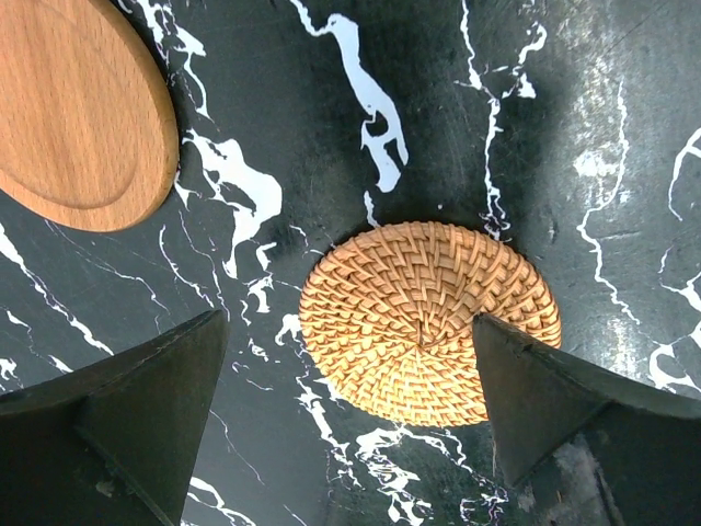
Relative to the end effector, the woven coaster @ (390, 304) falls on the right.
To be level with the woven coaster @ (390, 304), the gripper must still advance 0.009 m.
